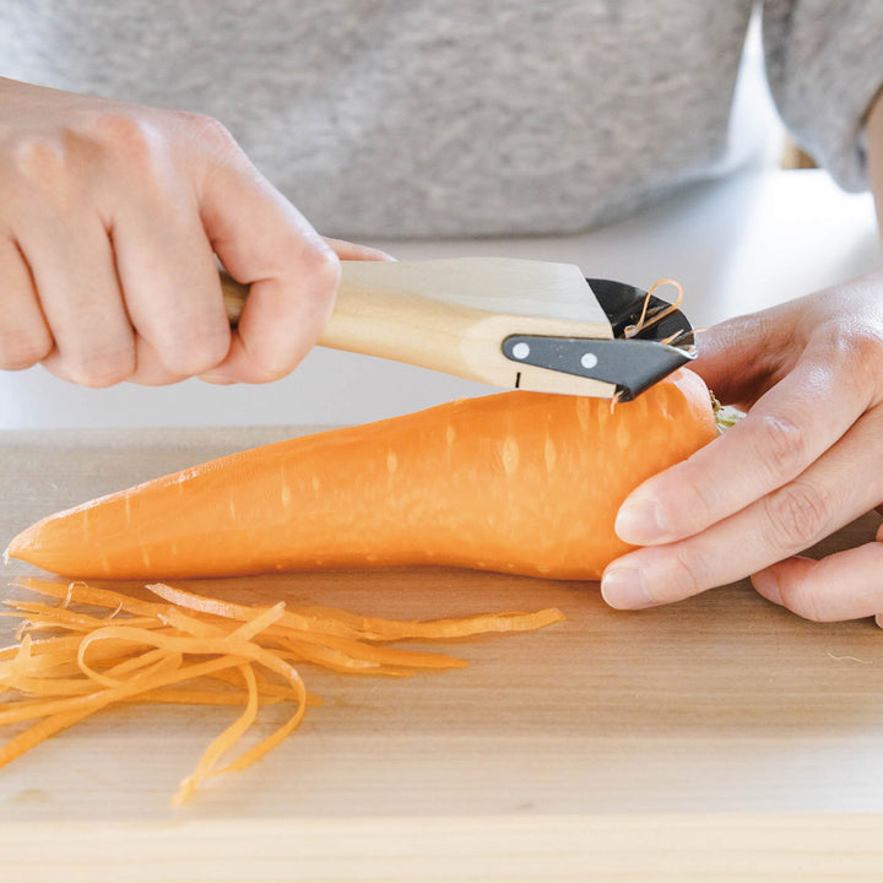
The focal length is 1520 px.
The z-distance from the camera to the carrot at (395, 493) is 41.6 cm.
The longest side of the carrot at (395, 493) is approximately 19.5 cm.
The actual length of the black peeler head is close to 4.5 cm.
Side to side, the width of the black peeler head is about 2.9 cm.
